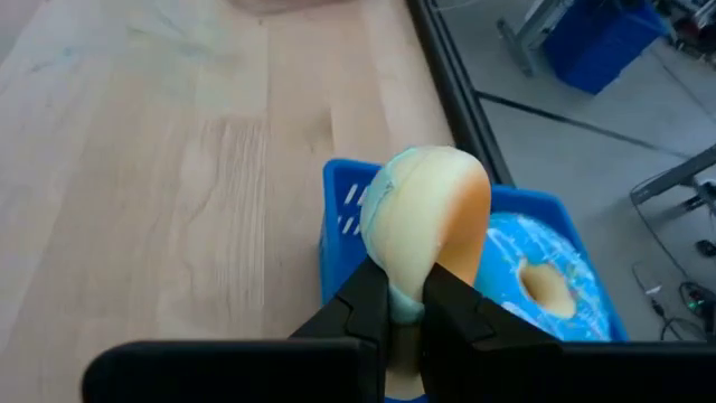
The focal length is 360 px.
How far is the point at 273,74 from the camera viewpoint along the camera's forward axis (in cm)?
29.2

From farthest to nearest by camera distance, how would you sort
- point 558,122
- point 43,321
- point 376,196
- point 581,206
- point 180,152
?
point 558,122, point 581,206, point 180,152, point 43,321, point 376,196

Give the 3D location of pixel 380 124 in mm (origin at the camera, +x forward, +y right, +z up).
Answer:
(306, 18, 67)

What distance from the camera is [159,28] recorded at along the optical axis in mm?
275

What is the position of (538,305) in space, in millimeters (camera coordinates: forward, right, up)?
(159, 80, -46)

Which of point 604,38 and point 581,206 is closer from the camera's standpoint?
point 581,206

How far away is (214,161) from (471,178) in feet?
0.566

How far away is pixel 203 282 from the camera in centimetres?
18.0

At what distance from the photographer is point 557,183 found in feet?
6.790

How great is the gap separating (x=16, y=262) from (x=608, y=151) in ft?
10.261

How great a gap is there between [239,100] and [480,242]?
209mm

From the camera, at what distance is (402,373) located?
0.291ft

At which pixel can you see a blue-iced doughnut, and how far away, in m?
(537,269), 0.169 m

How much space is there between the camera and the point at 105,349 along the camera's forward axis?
0.150 meters

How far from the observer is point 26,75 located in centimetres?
21.0

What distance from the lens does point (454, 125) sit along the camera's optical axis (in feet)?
1.085

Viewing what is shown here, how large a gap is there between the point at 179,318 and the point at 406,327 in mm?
130

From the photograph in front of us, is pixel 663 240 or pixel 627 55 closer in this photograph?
pixel 663 240
